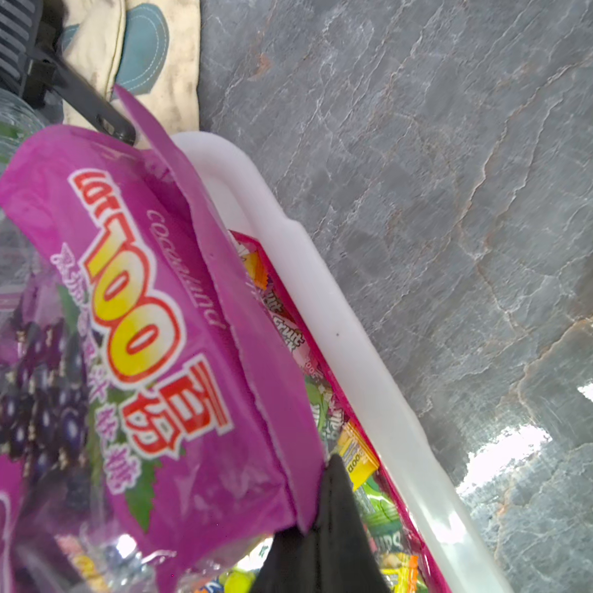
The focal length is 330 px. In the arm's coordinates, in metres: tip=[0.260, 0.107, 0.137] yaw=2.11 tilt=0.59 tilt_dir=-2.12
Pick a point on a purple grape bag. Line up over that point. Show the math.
Purple grape bag: pixel (149, 408)
Spot straight below the gripper: (372, 384)
Gap right in the picture ~ -0.027 m
Gap up in the picture ~ 0.025 m (measured in the arm's xy plane; from this camera angle, the point appears below the landing spot)
Picture right, in the arm's axes = (cos(yaw), sin(yaw)) = (cos(2.11), sin(2.11)) = (-0.513, 0.858)
Picture up, in the arm's axes = (-sin(yaw), cos(yaw)) = (-0.858, -0.513)
Move = gap right * picture right + gap up * picture up = -0.027 * (-0.513, 0.858) + 0.025 * (-0.858, -0.513) = (-0.008, -0.036) m
Target = tip + move = (0.260, 0.107) + (-0.008, -0.036) = (0.252, 0.071) m
Length of the move = sqrt((-0.008)**2 + (-0.036)**2) = 0.037 m
Lined up before moving (within 0.02 m)? 0.037 >= 0.02, so no
